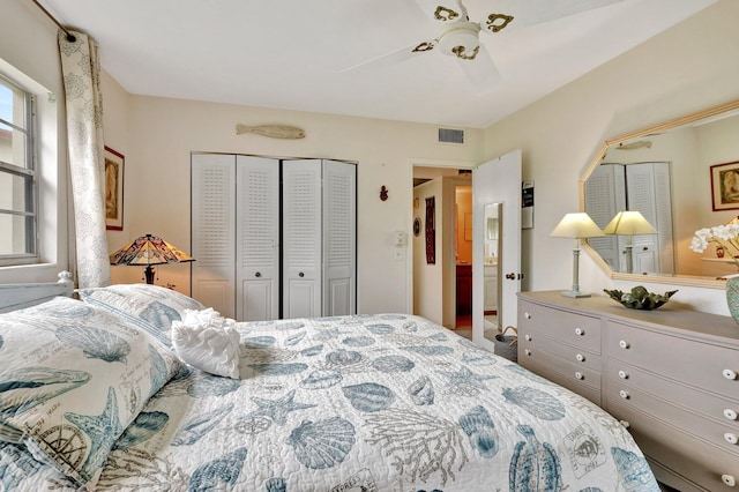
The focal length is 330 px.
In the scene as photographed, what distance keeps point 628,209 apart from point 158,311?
2.80 m

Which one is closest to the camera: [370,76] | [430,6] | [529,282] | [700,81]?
[430,6]

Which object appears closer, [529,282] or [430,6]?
[430,6]

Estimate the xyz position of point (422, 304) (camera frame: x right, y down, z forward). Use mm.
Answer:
(788, 875, 4984)

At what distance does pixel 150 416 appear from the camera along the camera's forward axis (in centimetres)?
97

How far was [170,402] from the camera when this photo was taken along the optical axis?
1.05 m

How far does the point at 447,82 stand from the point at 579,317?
77.6 inches

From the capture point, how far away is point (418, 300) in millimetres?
5109

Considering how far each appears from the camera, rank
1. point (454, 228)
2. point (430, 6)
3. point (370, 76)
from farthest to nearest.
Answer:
point (454, 228) > point (370, 76) > point (430, 6)

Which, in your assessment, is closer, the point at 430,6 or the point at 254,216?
the point at 430,6

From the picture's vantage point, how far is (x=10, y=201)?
1.78m

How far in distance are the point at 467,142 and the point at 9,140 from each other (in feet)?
12.0

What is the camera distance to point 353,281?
343 centimetres

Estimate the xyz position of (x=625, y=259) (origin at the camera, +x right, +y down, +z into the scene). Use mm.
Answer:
(1730, 90, 2246)

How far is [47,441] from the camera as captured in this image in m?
0.69

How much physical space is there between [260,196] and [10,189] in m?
1.66

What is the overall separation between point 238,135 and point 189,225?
0.96 metres

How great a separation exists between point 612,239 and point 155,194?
3709 millimetres

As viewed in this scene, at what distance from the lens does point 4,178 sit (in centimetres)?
173

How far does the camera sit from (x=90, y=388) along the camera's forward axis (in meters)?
0.83

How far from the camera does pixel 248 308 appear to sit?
124 inches

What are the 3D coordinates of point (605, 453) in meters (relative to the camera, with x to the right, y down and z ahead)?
(0.68, 0.60, 0.95)

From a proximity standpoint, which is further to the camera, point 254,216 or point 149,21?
point 254,216
